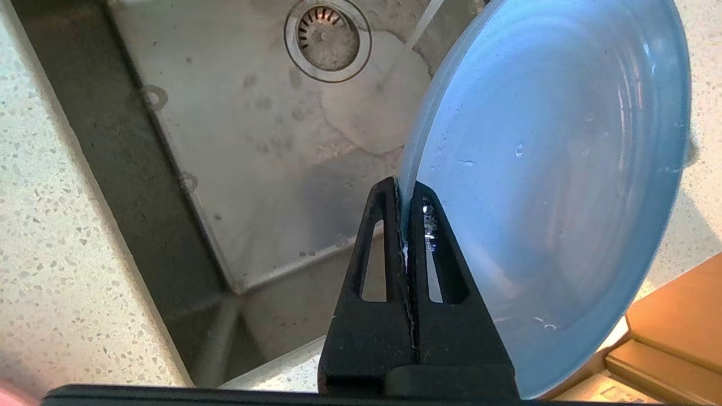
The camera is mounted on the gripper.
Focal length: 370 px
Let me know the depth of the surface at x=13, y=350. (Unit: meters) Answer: Its depth is about 0.235 meters.
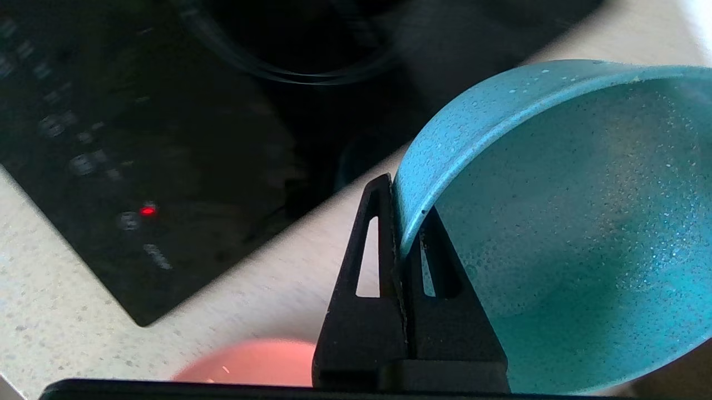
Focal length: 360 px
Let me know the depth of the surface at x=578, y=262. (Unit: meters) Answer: Its depth is about 0.177 meters.
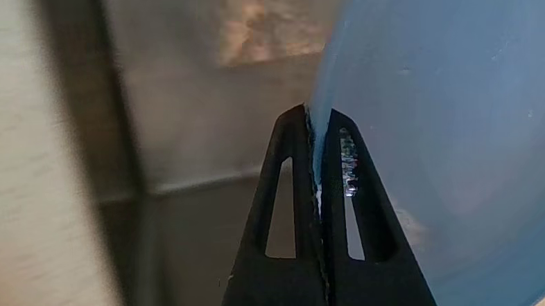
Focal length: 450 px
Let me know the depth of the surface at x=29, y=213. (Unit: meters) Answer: Its depth is about 0.245 meters.
